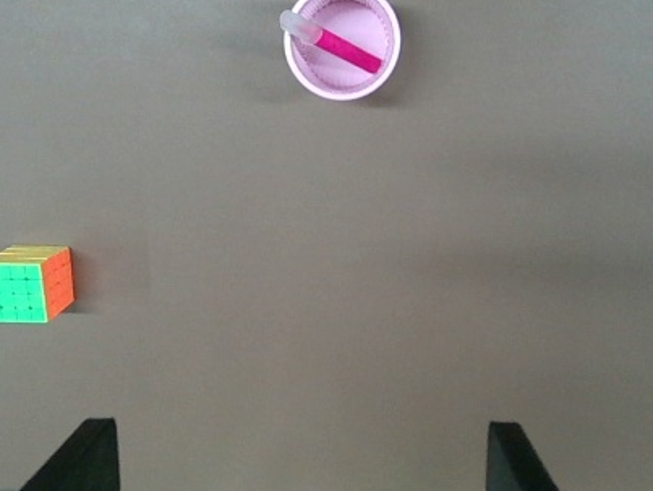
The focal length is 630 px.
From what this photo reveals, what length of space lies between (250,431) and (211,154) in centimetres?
30.2

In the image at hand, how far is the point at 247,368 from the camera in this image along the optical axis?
2.190ft

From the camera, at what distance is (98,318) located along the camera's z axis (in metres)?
0.66

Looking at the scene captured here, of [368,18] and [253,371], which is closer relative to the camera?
[368,18]

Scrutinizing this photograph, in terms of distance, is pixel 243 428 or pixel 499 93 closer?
pixel 499 93

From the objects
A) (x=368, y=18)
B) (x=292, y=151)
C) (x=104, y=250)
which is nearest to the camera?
(x=368, y=18)

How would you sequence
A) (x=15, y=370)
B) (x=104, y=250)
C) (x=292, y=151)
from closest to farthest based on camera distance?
(x=292, y=151) < (x=104, y=250) < (x=15, y=370)

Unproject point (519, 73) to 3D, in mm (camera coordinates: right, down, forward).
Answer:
(177, -158, 566)

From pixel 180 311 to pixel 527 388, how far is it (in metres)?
0.37

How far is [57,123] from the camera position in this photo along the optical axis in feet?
1.99

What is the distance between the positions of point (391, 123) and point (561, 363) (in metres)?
0.30

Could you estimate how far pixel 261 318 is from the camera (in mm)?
650

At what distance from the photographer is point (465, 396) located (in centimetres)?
66.2

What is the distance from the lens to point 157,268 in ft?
2.10

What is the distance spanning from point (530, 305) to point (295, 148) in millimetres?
282

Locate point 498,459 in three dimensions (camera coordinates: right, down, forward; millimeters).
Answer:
(39, 49, 144)

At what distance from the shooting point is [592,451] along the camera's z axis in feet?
2.21

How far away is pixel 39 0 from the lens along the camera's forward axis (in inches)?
22.57

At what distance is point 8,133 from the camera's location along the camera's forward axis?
0.61 metres

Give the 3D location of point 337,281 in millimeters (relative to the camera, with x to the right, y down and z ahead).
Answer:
(12, 35, 634)

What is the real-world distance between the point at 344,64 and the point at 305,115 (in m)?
0.06

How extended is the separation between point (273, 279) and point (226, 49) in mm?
227

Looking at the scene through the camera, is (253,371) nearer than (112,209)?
No
